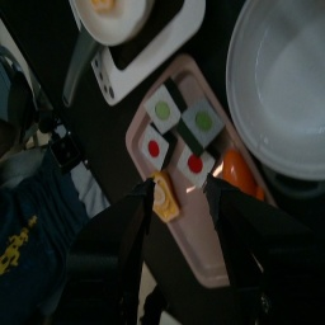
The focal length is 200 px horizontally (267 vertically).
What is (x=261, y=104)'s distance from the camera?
0.18 metres

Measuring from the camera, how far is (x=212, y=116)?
0.21m

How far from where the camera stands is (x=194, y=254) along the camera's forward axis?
0.992 ft

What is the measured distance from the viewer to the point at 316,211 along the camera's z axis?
200mm

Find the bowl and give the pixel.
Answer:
(286, 76)

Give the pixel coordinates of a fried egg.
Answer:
[103,5]
